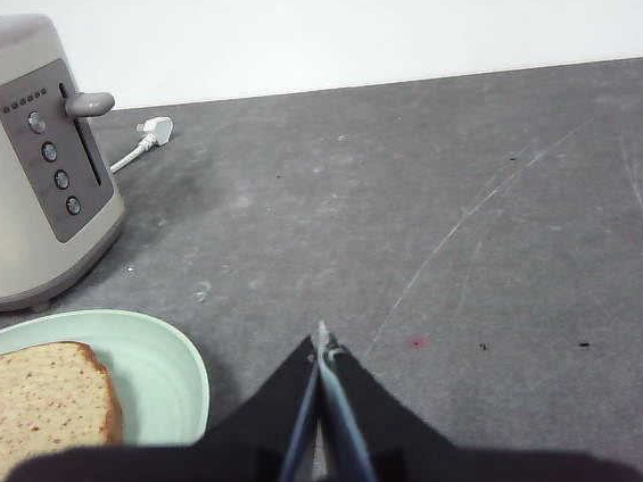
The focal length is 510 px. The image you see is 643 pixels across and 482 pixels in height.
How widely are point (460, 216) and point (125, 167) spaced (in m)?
0.400

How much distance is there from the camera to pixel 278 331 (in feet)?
1.068

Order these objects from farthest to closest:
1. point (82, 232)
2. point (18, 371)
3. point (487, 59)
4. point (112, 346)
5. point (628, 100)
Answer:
point (487, 59)
point (628, 100)
point (82, 232)
point (112, 346)
point (18, 371)

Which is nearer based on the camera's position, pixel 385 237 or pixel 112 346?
pixel 112 346

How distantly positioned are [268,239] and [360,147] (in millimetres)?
196

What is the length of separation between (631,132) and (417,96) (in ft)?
0.874

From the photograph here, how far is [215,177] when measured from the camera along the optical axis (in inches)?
21.63

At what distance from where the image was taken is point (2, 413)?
26.4 centimetres

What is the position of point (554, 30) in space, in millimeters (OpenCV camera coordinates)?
(312, -282, 694)

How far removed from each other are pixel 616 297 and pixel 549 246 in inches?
2.47

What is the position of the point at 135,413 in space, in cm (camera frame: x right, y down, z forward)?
(-10.0, 9.3, 27.7)

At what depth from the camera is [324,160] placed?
54.9 cm

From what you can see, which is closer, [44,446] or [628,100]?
[44,446]

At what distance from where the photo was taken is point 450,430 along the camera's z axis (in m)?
0.248

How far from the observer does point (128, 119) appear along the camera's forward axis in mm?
775

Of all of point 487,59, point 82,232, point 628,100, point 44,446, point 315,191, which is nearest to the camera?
point 44,446

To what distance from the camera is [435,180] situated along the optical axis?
1.552ft

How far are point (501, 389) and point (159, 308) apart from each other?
9.08 inches

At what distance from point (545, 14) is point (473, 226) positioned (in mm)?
445

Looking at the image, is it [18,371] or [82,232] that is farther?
[82,232]

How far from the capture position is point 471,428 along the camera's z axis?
0.247 metres

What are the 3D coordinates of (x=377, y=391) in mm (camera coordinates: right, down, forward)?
(11, 29, 97)

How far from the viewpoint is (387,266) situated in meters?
0.369
